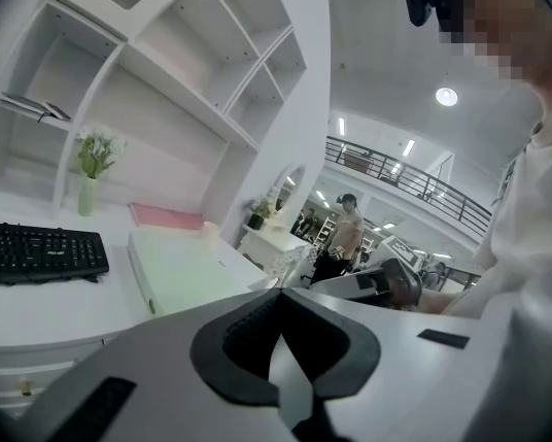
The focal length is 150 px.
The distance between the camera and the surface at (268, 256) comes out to 126 cm.
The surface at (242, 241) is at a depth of 137 cm.
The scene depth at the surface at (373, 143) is 394 cm.
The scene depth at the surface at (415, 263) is 17 cm.
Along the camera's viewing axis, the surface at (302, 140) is 151 cm out.
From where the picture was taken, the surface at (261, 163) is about 116 cm away.
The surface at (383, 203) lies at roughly 378 cm from the camera.
